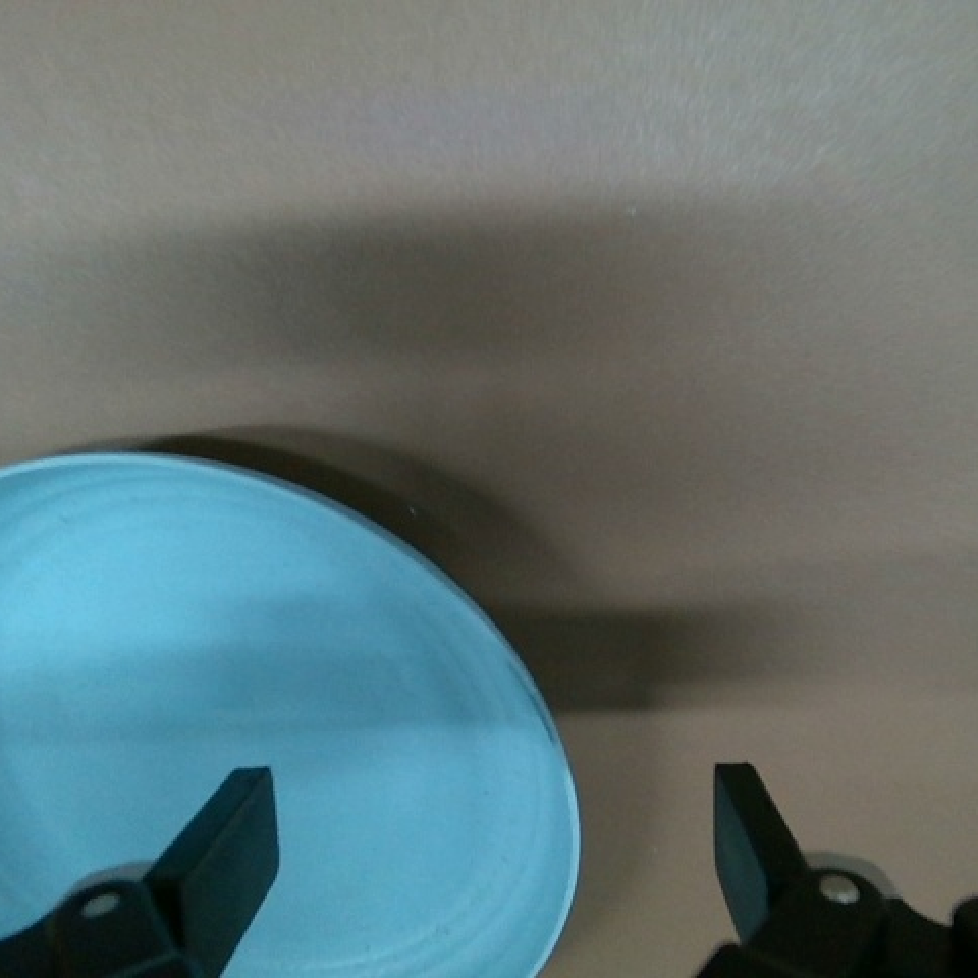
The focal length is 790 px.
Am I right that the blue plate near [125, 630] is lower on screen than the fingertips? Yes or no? No.
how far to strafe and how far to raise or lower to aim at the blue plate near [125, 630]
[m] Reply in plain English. Correction is 0.104 meters left and 0.016 meters up.
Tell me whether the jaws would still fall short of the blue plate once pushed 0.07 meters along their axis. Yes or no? no
